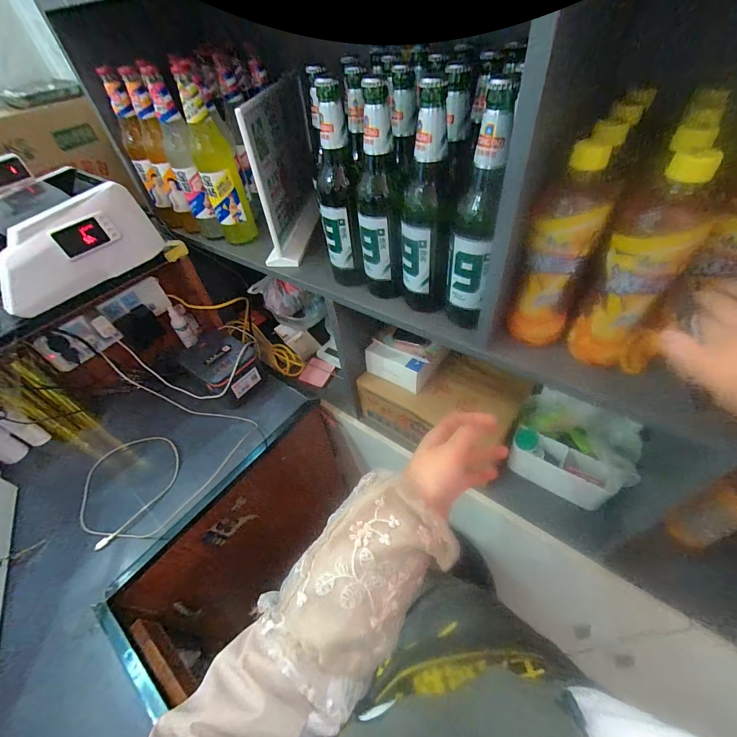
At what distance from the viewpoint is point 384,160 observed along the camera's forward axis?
0.420m

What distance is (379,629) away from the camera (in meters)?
0.251

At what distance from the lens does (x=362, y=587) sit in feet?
0.816

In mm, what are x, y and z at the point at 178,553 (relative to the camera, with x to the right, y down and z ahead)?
(-378, 368, 695)

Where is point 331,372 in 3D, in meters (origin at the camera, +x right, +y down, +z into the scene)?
(-0.099, 0.011, 0.927)

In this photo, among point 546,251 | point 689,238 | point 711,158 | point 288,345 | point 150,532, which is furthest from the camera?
point 288,345

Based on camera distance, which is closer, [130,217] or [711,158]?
[711,158]

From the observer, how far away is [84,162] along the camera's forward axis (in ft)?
3.837

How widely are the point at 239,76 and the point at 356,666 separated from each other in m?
0.908

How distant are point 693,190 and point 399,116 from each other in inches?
12.62

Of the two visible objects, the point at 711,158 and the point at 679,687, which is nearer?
the point at 711,158

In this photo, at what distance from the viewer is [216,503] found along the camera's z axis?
0.690 metres

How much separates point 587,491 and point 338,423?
53.5 cm

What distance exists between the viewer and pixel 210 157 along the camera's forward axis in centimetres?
60.8

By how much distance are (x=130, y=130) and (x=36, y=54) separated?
1.133 meters

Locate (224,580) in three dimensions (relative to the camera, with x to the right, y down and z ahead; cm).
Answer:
(-32.7, 47.9, 78.8)

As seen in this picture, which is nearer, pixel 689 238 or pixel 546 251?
pixel 689 238

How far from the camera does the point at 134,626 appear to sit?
0.630 metres

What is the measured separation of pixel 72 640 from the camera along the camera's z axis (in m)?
0.536

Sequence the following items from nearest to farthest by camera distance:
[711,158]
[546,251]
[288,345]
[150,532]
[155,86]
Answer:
[711,158], [546,251], [155,86], [150,532], [288,345]

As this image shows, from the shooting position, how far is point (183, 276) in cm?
78.0

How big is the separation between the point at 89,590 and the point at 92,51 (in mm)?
893

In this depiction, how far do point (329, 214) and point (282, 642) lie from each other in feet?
1.571
